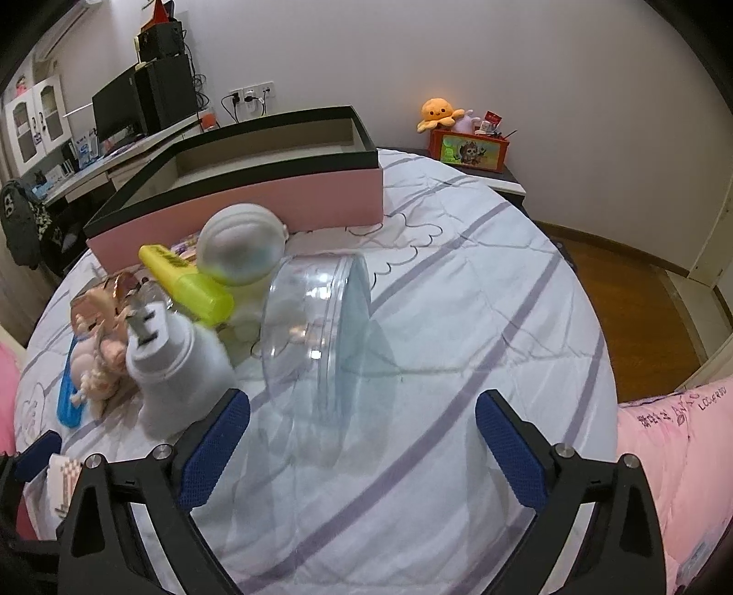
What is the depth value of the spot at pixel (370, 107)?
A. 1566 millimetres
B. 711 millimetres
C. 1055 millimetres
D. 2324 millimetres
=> C.
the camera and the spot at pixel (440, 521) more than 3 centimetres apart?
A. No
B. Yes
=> B.
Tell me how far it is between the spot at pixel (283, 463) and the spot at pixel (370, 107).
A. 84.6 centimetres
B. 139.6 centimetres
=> B.
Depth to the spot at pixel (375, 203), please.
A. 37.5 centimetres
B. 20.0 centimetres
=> B.
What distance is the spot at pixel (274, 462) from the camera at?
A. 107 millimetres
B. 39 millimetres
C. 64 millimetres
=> A.
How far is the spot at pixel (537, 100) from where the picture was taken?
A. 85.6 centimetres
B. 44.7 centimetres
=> A.
